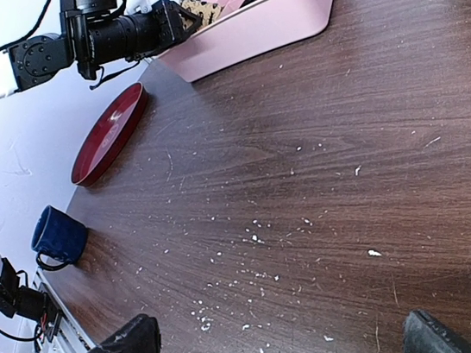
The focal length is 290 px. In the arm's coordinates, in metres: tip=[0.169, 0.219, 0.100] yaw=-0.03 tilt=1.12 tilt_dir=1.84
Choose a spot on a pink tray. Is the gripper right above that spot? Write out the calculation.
Pink tray: at (292, 15)
Where the gripper would land: (361, 341)
Error right in the image ~ 0.001 m
Error up in the image ~ 0.345 m
Image right, in the arm's axes = (cos(yaw), sin(yaw)) = (cos(-0.03), sin(-0.03)) = (1.000, -0.030)
Image up, in the arm's axes = (-sin(yaw), cos(yaw)) = (0.030, 1.000)
Move = error right * image right + error up * image up = 0.001 * (1.000, -0.030) + 0.345 * (0.030, 1.000) = (0.011, 0.345) m
New position = tip + move = (0.169, 0.219) + (0.011, 0.345) = (0.180, 0.564) m
Length of the move = sqrt(0.011**2 + 0.345**2) = 0.345 m
Lined up (within 0.02 m)? 0.345 >= 0.02, so no
